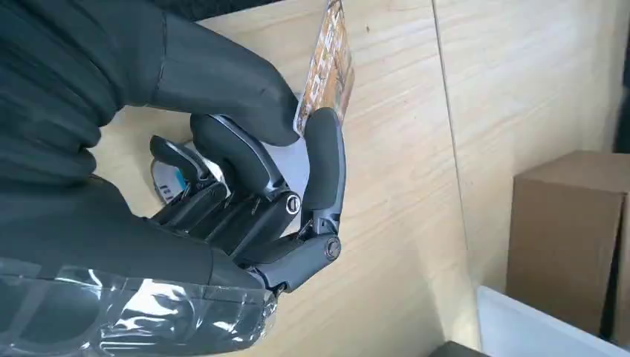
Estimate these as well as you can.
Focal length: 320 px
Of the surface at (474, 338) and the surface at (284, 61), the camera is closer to the surface at (284, 61).
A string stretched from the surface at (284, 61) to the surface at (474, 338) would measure 44.2 centimeters.
